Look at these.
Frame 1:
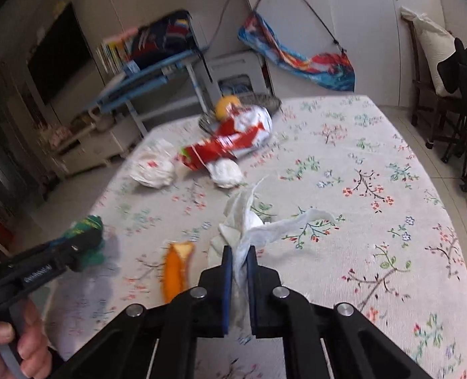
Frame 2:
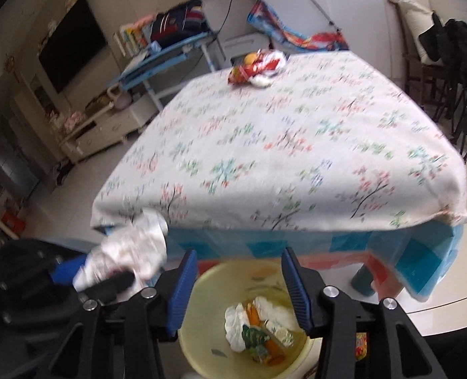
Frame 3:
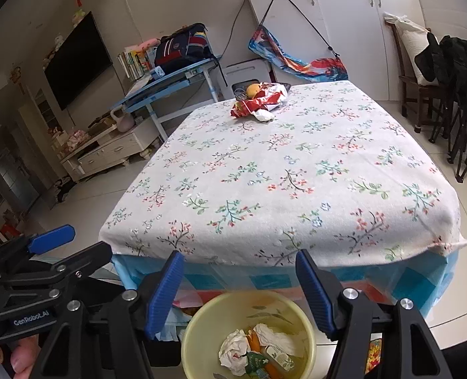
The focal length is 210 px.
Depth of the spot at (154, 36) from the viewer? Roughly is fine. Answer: 1.30m
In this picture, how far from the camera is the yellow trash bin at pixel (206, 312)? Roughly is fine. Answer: 0.32m
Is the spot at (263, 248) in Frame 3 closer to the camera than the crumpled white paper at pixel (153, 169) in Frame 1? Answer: Yes
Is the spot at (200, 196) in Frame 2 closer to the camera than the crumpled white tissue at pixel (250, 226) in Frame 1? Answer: No
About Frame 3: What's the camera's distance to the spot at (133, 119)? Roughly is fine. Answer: 1.62m
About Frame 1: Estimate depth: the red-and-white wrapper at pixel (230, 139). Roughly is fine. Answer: 0.25m
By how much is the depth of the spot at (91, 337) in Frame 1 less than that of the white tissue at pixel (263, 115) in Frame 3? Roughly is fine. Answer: 0.25m
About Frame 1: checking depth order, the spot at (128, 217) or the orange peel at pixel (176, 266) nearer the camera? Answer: The orange peel at pixel (176, 266)
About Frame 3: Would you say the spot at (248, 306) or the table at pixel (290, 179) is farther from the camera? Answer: The spot at (248, 306)
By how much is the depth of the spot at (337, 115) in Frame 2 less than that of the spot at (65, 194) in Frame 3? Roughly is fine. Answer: 2.00m
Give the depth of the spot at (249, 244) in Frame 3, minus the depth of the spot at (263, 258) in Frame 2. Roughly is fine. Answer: -0.10m
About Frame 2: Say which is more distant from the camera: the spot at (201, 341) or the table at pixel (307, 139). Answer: The spot at (201, 341)
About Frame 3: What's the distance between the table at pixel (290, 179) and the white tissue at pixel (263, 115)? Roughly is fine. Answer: 0.20m
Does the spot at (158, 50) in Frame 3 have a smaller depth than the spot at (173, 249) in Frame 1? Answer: No
